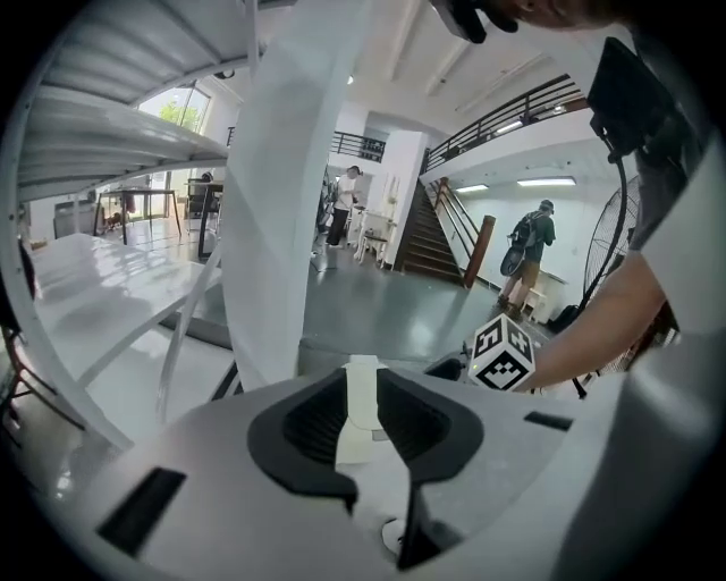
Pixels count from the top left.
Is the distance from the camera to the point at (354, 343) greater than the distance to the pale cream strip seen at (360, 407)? Yes
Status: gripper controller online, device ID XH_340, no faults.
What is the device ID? The device ID is XH_340.
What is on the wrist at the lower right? It is a white cube with black square marker patterns on its faces.
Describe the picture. A fisheye view shows black gripper fingers around a pale strip, with white shelving on the left and people standing in a bright room with a staircase behind.
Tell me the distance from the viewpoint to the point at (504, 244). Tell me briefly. 3.41 meters.
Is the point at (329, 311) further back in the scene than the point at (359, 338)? Yes
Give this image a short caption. Gripper holding a pale strip in a bright room
